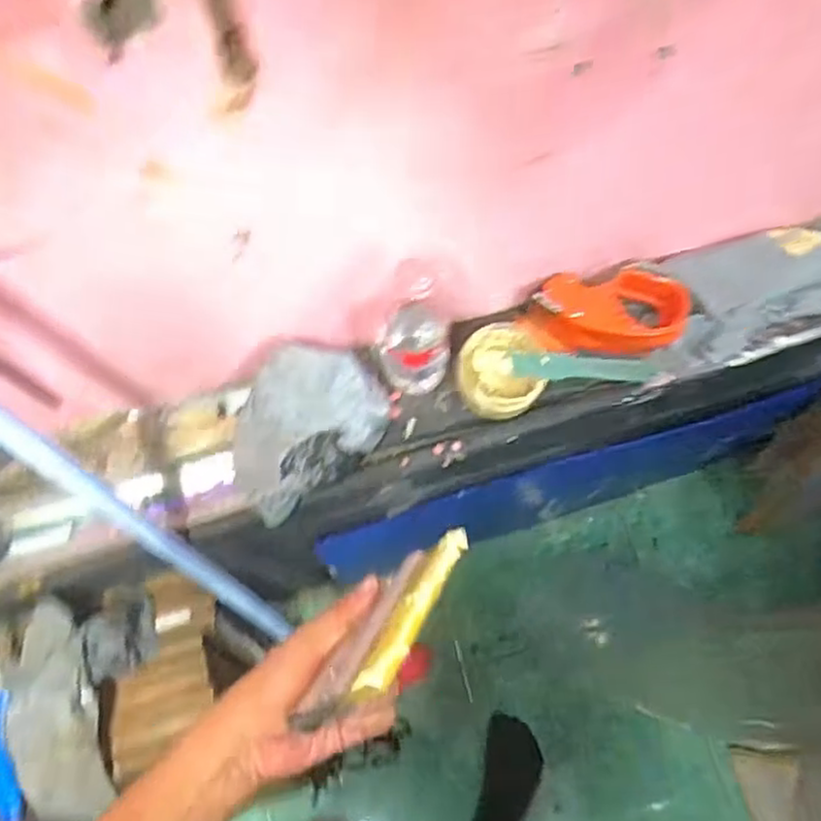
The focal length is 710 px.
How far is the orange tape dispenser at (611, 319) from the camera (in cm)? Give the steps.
Endpoints: (525, 313), (690, 313)
True size: about 17.9 cm
Size in the image = 690 - 525 = 165 px
Distance from the camera = focal length * true size / size in the image = 710 * 17.9 / 165 = 77.0 cm
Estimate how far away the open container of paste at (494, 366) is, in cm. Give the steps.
Endpoints: (501, 321), (501, 420)
True size: about 10.4 cm
Size in the image = 420 - 321 = 99 px
Distance from the camera = focal length * true size / size in the image = 710 * 10.4 / 99 = 74.6 cm
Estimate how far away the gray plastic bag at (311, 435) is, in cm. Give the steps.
Endpoints: (234, 481), (370, 371)
True size: about 17.7 cm
Size in the image = sqrt((370 - 234)^2 + (481 - 371)^2) = 175 px
Distance from the camera = focal length * true size / size in the image = 710 * 17.7 / 175 = 71.8 cm
